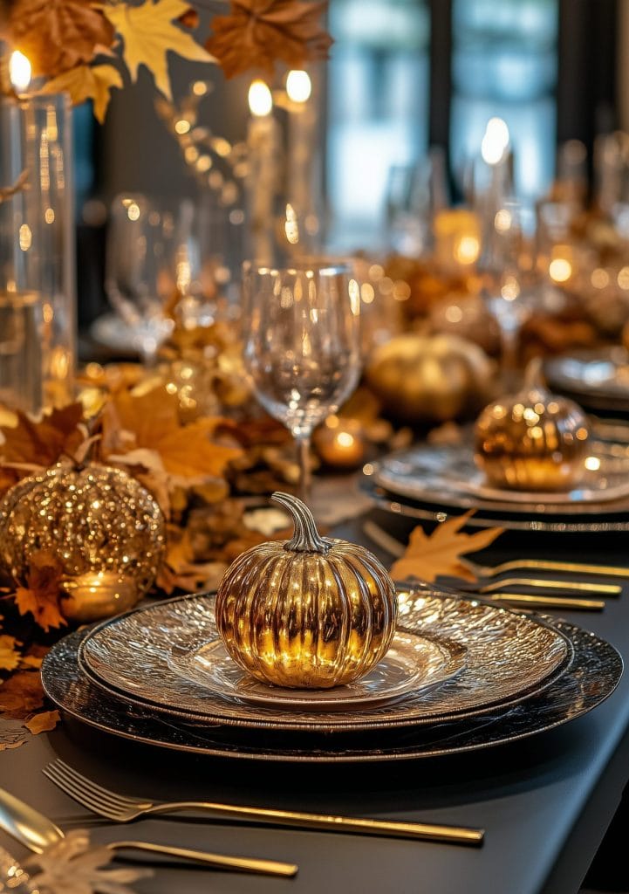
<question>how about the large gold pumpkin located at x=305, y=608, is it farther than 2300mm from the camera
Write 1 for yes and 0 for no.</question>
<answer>0</answer>
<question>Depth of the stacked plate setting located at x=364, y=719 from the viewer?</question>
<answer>Roughly 1083mm from the viewpoint.</answer>
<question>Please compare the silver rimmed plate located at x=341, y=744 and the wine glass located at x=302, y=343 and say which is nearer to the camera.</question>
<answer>That would be the silver rimmed plate.</answer>
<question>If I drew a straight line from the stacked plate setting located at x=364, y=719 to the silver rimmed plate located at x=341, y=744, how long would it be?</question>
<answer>It's about 23mm.</answer>
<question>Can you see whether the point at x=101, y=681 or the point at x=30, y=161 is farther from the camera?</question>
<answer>My answer is the point at x=30, y=161.</answer>
